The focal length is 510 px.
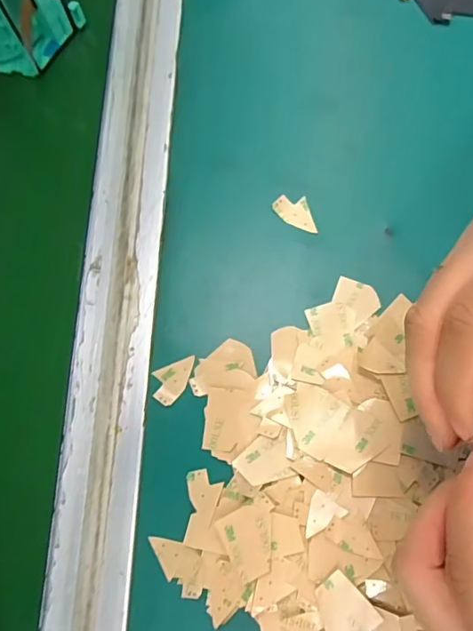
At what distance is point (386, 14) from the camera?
311 mm

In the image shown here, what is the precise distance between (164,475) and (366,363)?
109 mm

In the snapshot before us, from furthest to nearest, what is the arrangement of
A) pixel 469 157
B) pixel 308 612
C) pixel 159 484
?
pixel 469 157 > pixel 159 484 > pixel 308 612

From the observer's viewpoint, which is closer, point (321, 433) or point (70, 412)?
point (321, 433)

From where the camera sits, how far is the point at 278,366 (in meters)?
0.245

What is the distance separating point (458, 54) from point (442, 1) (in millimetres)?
34

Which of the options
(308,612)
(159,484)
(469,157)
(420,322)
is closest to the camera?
(420,322)

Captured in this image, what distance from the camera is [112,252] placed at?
27.6cm

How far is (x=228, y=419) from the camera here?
24.0cm

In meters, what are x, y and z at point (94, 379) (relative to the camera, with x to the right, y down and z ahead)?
(-0.067, 0.035, 0.257)

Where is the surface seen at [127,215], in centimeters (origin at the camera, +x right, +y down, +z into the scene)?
(-5.4, -4.8, 28.1)

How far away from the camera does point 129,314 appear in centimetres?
26.5

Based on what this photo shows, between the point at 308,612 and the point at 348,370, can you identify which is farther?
the point at 348,370

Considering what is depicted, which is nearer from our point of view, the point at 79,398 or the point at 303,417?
the point at 303,417

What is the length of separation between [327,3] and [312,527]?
29.1 centimetres

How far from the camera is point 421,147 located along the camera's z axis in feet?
0.943

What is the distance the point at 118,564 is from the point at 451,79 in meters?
0.311

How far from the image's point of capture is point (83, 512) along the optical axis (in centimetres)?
23.7

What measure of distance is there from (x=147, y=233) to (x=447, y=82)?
190 mm

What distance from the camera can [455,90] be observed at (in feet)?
0.965

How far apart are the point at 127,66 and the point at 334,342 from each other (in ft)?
0.646

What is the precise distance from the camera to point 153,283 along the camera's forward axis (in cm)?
27.0

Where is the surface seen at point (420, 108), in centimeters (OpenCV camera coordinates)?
(10.6, -11.2, 29.4)
